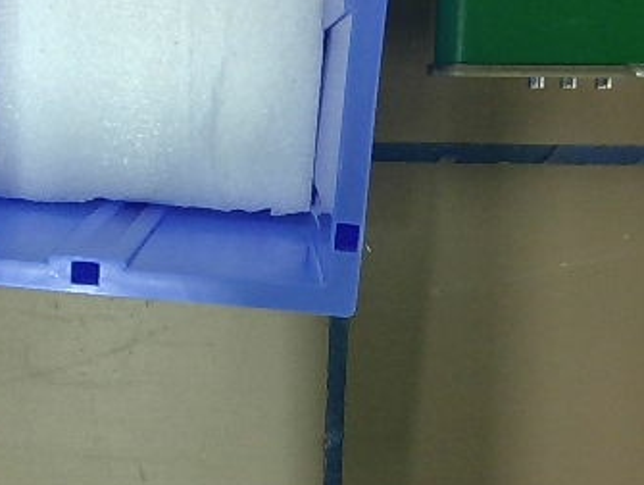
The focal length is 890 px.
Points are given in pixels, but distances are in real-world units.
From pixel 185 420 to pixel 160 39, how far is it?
0.674 ft

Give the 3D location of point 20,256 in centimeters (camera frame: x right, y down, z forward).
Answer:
(-11.4, 0.5, 32.7)

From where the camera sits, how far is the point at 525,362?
1.604 ft

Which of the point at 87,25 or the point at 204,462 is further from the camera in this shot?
the point at 204,462

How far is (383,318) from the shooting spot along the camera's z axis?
47.9 cm

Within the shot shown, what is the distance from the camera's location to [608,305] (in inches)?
19.12

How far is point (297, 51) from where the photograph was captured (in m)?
0.42

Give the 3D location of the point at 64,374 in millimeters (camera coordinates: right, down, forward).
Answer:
(-140, 72, 474)

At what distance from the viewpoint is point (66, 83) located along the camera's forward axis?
1.347ft

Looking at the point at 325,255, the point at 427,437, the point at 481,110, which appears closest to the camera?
the point at 325,255

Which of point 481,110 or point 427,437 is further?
point 427,437

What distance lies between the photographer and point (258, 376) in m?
0.48

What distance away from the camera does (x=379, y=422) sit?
1.608 feet

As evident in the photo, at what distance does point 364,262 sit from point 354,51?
176 millimetres

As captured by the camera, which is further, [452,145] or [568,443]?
[568,443]

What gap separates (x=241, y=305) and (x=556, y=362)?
22.7 cm

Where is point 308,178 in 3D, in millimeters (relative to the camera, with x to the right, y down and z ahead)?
(-7, -31, 427)

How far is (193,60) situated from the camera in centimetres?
41.4

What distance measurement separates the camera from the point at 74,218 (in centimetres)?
40.7

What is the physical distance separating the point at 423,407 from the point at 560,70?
0.643 feet

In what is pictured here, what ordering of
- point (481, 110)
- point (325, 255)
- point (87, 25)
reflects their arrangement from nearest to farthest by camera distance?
point (325, 255) < point (87, 25) < point (481, 110)

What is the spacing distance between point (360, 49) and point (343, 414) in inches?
9.32

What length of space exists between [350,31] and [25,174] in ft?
0.61
